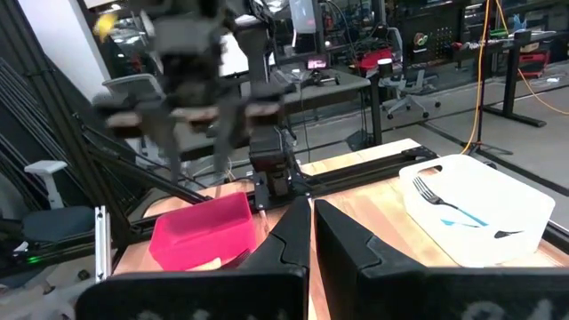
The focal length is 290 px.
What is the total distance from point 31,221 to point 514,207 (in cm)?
206.4

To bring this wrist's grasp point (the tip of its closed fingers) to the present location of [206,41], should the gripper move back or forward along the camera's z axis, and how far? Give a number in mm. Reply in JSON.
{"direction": "forward", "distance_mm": 154}

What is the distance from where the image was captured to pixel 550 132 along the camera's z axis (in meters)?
2.492

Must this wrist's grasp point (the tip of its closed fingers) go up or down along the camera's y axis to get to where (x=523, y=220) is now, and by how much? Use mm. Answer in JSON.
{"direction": "down", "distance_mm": 68}

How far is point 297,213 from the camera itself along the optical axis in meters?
0.089

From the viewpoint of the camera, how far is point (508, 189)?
43.7 centimetres

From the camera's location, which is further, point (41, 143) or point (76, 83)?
point (76, 83)

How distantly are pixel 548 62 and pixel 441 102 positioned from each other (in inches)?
59.26

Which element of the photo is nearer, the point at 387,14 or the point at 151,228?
the point at 151,228

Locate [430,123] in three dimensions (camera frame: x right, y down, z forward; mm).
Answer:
(1569, -405, 3195)

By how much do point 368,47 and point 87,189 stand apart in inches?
105.18

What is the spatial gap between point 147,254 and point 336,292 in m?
0.627

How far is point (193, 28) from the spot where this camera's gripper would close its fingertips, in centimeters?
23.3

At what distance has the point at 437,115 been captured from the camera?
337.5cm

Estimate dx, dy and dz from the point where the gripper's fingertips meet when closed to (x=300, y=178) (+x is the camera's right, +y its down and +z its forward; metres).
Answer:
(0.016, 0.027, 0.597)

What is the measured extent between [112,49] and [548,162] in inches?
165.11

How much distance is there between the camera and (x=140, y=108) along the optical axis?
278 millimetres

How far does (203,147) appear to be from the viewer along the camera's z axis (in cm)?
101.1

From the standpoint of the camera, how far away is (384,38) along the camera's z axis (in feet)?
9.143

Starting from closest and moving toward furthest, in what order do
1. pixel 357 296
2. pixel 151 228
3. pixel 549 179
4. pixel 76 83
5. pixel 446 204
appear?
pixel 357 296 → pixel 446 204 → pixel 151 228 → pixel 549 179 → pixel 76 83

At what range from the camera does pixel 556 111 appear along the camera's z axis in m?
2.841

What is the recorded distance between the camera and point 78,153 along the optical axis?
537 mm

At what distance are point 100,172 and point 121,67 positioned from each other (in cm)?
321.6

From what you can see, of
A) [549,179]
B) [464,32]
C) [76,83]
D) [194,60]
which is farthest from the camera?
[76,83]

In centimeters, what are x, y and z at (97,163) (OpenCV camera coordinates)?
(-37.7, 0.7, 55.8)

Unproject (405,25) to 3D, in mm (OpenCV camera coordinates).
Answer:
(828, -959, 2043)

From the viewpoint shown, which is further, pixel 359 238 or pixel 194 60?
pixel 194 60
